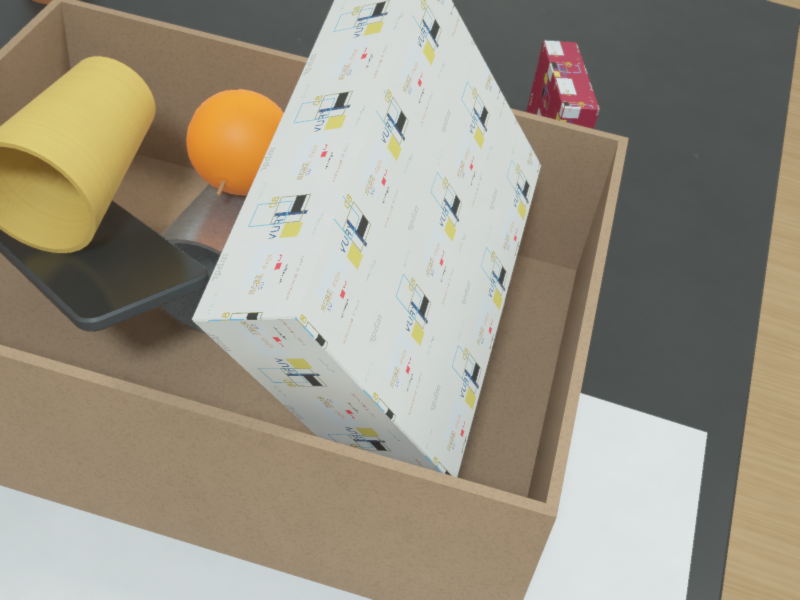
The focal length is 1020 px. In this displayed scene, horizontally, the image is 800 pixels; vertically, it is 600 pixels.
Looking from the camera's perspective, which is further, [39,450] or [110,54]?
[110,54]

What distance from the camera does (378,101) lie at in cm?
47.8

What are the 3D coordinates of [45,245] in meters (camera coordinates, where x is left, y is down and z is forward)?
(0.205, -0.032, 0.594)

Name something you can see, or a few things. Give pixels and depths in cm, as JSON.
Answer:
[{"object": "cup", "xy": [79, 144], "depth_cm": 55.8}]

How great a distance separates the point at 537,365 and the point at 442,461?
0.577ft

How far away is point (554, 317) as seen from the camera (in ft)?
2.32

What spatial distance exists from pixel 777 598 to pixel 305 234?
1150 millimetres

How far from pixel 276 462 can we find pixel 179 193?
1.077 feet

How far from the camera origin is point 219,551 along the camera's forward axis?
0.56 metres

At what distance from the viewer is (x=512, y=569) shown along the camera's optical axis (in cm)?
49.3

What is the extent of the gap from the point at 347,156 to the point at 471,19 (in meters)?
0.56

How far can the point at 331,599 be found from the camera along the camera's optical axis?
1.791ft

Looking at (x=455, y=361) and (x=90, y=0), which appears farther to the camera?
(x=90, y=0)

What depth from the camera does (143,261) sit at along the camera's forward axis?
57.8cm

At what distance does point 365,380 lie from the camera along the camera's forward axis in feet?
1.51

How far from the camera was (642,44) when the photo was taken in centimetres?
98.3

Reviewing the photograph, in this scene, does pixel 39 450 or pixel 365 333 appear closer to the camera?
pixel 365 333

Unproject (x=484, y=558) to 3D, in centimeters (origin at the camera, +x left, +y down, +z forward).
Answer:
(-4.1, 12.4, 49.3)
